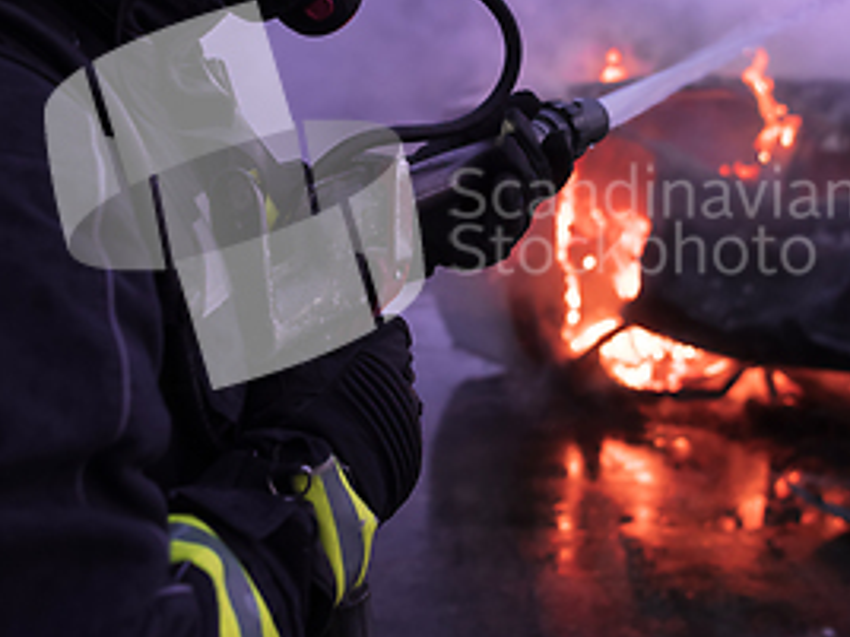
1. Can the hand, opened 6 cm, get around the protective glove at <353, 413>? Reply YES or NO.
NO
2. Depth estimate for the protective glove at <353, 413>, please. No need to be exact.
83 cm
